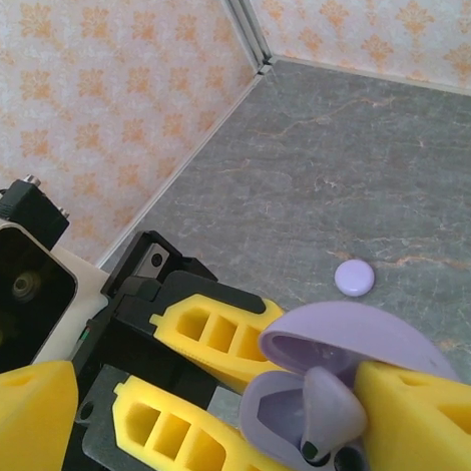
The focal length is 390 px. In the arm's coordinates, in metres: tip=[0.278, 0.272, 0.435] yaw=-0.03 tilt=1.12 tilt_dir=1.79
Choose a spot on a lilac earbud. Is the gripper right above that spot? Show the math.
Lilac earbud: pixel (335, 414)
Where the gripper would land: (236, 388)
Error right in the image ≈ 0.024 m
Error up in the image ≈ -0.008 m
Image right, in the arm's axes = (cos(yaw), sin(yaw)) = (cos(-0.03), sin(-0.03)) = (1.000, -0.030)
Image up, in the arm's axes = (-sin(yaw), cos(yaw)) = (0.030, 1.000)
Move = error right × image right + error up × image up = 0.024 × (1.000, -0.030) + (-0.008) × (0.030, 1.000) = (0.024, -0.009) m
Goal = tip + move = (0.278, 0.272) + (0.024, -0.009) = (0.302, 0.263) m
Distance to move = √(0.024² + (-0.009)²) = 0.026 m
Lined up (within 0.02 m)? 0.026 ≥ 0.02, so no
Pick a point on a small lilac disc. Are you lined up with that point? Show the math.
Small lilac disc: pixel (355, 274)
Where the gripper would land: (236, 388)
Error right in the image ≈ 0.003 m
Error up in the image ≈ 0.217 m
Image right, in the arm's axes = (cos(yaw), sin(yaw)) = (cos(-0.03), sin(-0.03)) = (1.000, -0.030)
Image up, in the arm's axes = (-sin(yaw), cos(yaw)) = (0.030, 1.000)
Move = error right × image right + error up × image up = 0.003 × (1.000, -0.030) + 0.217 × (0.030, 1.000) = (0.010, 0.217) m
Goal = tip + move = (0.278, 0.272) + (0.010, 0.217) = (0.288, 0.489) m
Distance to move = √(0.010² + 0.217²) = 0.217 m
Lined up (within 0.02 m)? 0.217 ≥ 0.02, so no
